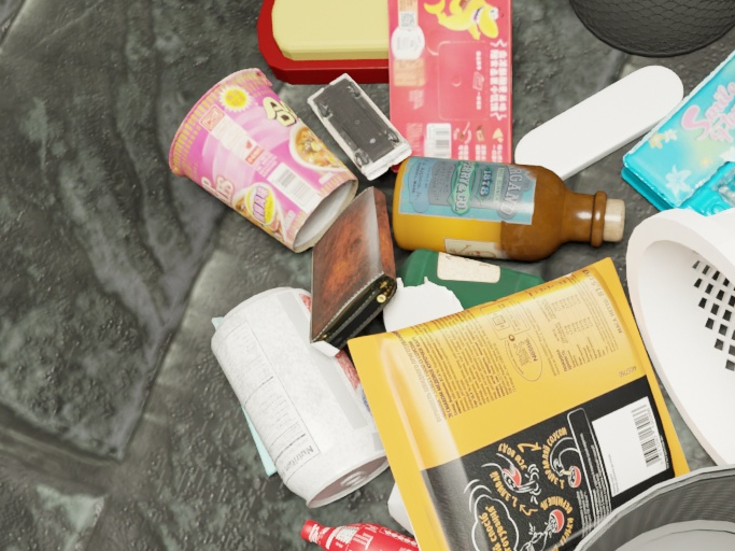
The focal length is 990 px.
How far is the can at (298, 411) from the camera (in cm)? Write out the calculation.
Edges: (251, 297), (355, 490)
Physical span across the line of sight ≈ 14.9 cm
Span in pixels = √((355 − 251)² + (490 − 297)²) = 219 px
Depth = focal length × physical span ÷ span in pixels = 990 × 14.9 ÷ 219 = 67.4 cm
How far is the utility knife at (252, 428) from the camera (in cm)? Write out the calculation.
Edges: (215, 317), (272, 476)
Physical span across the line of sight ≈ 12.1 cm
Span in pixels = √((272 − 215)² + (476 − 317)²) = 169 px
Depth = focal length × physical span ÷ span in pixels = 990 × 12.1 ÷ 169 = 70.9 cm
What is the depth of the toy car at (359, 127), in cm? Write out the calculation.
Edges: (326, 85), (391, 166)
Physical span across the line of sight ≈ 7.6 cm
Span in pixels = √((391 − 326)² + (166 − 85)²) = 104 px
Depth = focal length × physical span ÷ span in pixels = 990 × 7.6 ÷ 104 = 72.3 cm
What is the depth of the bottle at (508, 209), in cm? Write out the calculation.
Edges: (391, 204), (625, 222)
Physical span across the line of sight ≈ 16.4 cm
Span in pixels = √((625 − 391)² + (222 − 204)²) = 235 px
Depth = focal length × physical span ÷ span in pixels = 990 × 16.4 ÷ 235 = 69.1 cm
